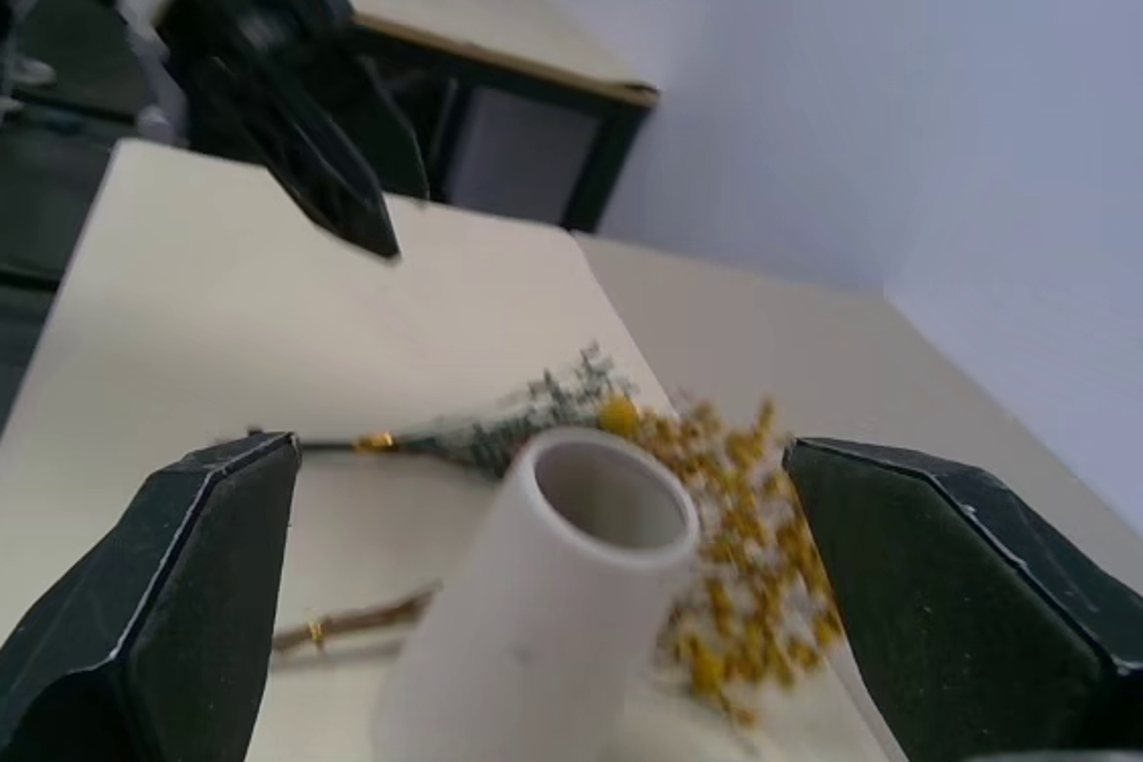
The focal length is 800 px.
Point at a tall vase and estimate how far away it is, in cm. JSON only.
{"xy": [544, 606], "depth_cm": 22.6}
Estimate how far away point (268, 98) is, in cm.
26.9
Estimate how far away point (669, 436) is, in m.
0.373
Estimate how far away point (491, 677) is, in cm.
24.1
